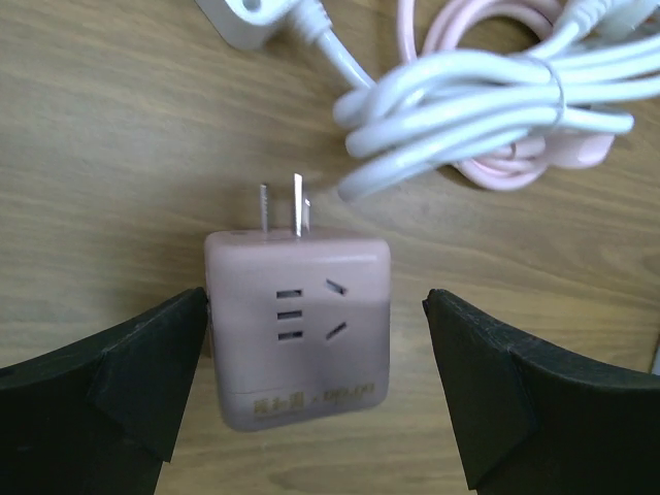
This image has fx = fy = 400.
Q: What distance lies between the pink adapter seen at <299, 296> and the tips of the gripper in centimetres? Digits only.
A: 3
